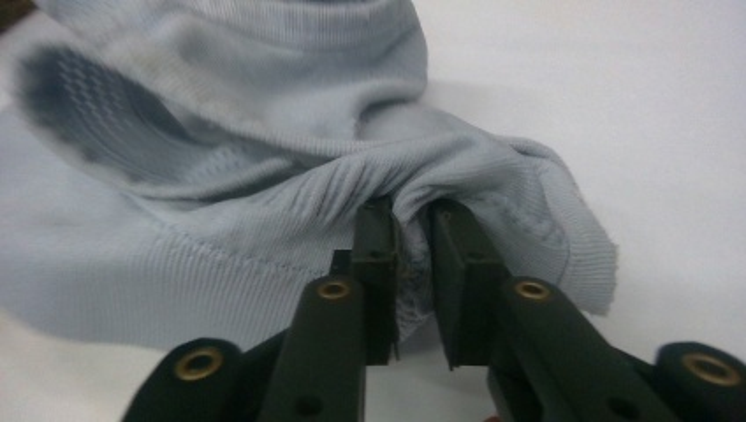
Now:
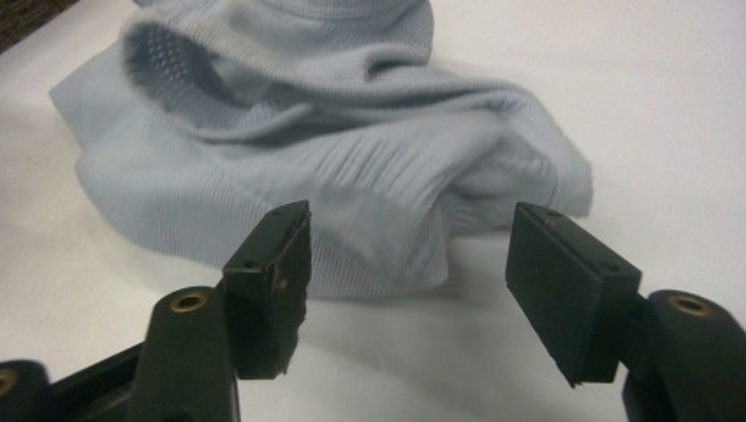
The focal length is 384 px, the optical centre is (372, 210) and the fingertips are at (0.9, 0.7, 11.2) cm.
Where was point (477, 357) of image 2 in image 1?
out of view
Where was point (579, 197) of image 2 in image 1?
[597, 285]
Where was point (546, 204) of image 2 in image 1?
[551, 284]
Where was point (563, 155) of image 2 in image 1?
[583, 229]
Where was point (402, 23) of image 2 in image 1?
[394, 53]
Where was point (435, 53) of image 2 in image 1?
[431, 79]
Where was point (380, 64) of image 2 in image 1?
[373, 105]
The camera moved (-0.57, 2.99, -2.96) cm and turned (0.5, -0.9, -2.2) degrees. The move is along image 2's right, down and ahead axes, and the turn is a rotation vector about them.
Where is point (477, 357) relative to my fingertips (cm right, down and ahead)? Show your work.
Match in image 1: out of view, so can't triangulate
Estimated depth ≈ 14.2 cm
Right of the camera = (x − centre x) × depth / focal length = (477 − 372) × 14.2 / 384 = 3.9 cm
Down from the camera = (y − centre y) × depth / focal length = (357 − 210) × 14.2 / 384 = 5.4 cm
From the fingertips = (right, down, depth) − fingertips = (3.9, 5.4, 14.2) − (0.9, 0.7, 11.2) = (3.0, 4.7, 3.0) cm
Would closing now pinch that exact spot? no
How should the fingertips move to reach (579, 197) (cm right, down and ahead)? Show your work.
Match in image 1: (597, 285)
Lens distortion: small
With the camera's turn undone = (597, 285) rotated by (-0.5, 0.9, 2.2) degrees = (602, 298)
Disparity in y = 298 − 197 = 101 px
Pixels from centre = 298 − 210 = 88 px
Depth = (focal length × move down − pixels from centre × move ahead) / disparity = (384 × 2.99 − 88 × (-2.96)) / 101 = (1148.16 − (-260.48)) / 101 = 1408.64 / 101 = 13.9 cm
Right of the camera = (x − centre x) × depth / focal length = (579 − 372) × 13.9 / 384 = 7.5 cm
Down from the camera = (y − centre y) × depth / focal length = (197 − 210) × 13.9 / 384 = -0.5 cm
From the fingertips = (right, down, depth) − fingertips = (7.5, -0.5, 13.9) − (0.9, 0.7, 11.2) = (6.6, -1.2, 2.7) cm
Would closing now pinch that exact spot? no
